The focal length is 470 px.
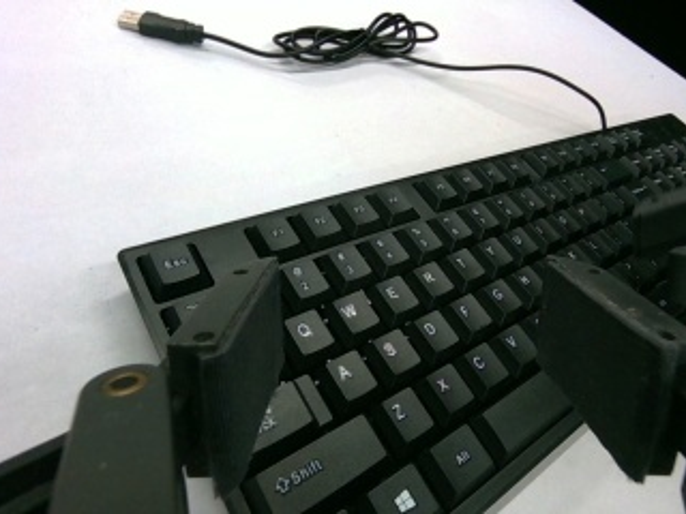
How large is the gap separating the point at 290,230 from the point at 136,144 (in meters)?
0.10

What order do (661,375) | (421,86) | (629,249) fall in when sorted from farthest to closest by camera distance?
(421,86)
(629,249)
(661,375)

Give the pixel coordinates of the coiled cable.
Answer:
[350,37]

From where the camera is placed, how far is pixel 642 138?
31.7 cm

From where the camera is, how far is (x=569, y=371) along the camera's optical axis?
0.09 meters

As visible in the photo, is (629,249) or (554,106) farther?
(554,106)

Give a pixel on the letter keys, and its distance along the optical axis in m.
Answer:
[397, 354], 0.157 m

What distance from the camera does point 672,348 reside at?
0.06 metres

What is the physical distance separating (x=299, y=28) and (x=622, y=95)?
1.021ft

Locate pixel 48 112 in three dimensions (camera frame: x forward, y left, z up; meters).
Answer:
(0.219, 0.133, 0.065)

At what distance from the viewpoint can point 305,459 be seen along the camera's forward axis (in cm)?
13.0

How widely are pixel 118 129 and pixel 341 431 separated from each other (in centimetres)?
17.4

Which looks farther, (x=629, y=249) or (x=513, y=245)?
(x=629, y=249)

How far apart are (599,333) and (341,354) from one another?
93mm

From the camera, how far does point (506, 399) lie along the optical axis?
158 millimetres

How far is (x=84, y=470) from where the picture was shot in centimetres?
5.4

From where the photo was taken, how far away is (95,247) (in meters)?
0.18

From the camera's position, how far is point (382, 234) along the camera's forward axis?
0.621 ft

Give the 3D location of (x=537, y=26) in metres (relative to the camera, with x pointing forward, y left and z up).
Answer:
(0.475, -0.205, 0.243)
